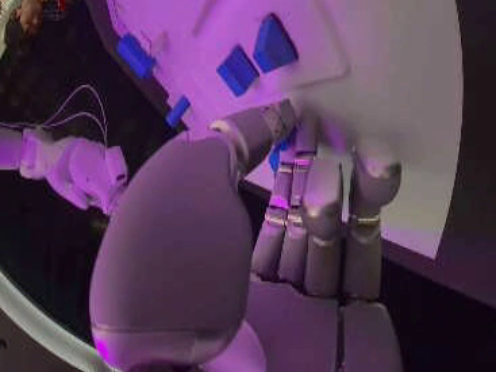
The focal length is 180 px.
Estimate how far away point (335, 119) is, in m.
0.103
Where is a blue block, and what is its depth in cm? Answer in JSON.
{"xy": [272, 50], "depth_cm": 7.5}
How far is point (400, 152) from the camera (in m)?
0.080
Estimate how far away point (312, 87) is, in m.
0.098
